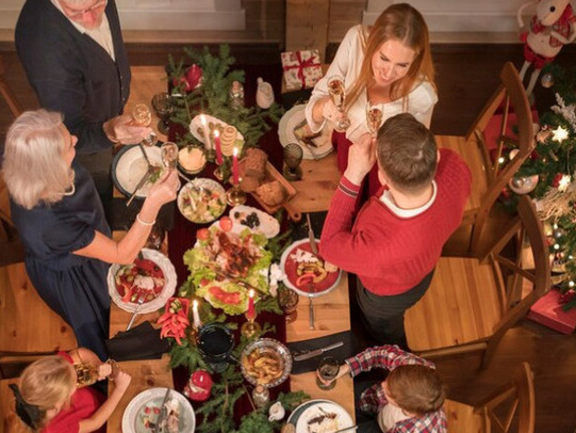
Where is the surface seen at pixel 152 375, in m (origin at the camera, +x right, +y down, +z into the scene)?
(-0.53, 0.62, 2.70)

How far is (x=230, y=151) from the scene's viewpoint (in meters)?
3.03

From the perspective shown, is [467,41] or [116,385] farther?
[467,41]

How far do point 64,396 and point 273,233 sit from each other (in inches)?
41.0

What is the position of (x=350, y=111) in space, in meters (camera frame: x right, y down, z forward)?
(0.27, -0.45, 2.99)

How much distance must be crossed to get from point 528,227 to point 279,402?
50.6 inches

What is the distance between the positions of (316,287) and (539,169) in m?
1.53

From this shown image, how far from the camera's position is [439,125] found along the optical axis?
4.48 metres

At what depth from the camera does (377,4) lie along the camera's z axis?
4304 mm

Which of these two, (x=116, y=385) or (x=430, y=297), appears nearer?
(x=116, y=385)

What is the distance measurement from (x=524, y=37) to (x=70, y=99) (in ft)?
9.06

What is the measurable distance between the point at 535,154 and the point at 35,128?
8.79ft

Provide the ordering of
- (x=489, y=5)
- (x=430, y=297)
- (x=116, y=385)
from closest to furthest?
1. (x=116, y=385)
2. (x=430, y=297)
3. (x=489, y=5)

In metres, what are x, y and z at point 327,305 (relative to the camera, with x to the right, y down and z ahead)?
(0.16, 0.37, 2.84)

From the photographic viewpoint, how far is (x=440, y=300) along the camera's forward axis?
3.25 metres

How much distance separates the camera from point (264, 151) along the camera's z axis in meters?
3.15

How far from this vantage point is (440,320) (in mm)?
3202

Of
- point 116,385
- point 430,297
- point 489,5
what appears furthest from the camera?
point 489,5

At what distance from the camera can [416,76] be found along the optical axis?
2820 mm

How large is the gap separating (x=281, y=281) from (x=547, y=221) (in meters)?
1.72

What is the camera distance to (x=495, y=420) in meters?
2.89

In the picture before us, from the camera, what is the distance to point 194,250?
9.43 ft
